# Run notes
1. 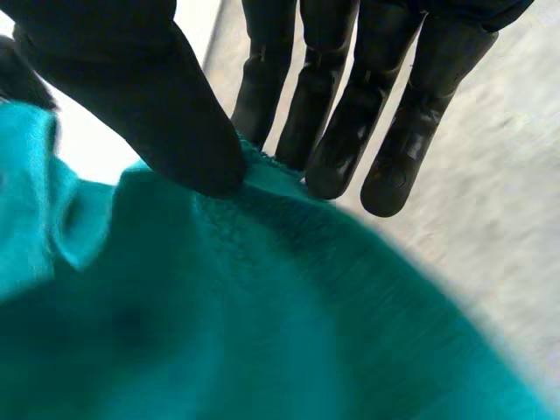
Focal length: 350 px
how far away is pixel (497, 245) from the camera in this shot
21.1in.

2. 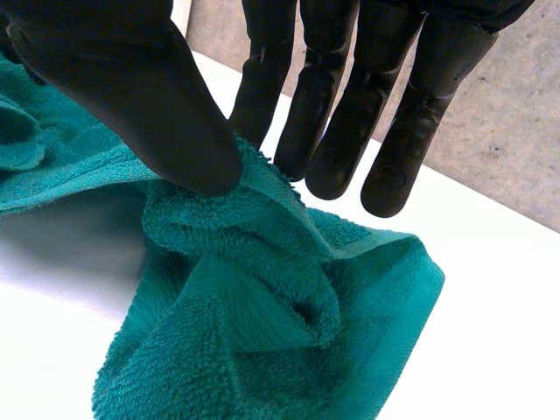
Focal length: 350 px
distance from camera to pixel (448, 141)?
24.1in.

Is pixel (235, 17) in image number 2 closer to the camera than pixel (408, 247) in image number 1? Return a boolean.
False

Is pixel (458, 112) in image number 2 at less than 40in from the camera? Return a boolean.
True

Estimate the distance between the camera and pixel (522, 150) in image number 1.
21.2in.

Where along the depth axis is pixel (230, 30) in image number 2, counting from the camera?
32.8in.

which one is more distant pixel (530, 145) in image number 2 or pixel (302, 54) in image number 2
Pixel (302, 54) in image number 2.

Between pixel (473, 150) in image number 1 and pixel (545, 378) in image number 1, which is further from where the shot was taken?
Pixel (473, 150) in image number 1.

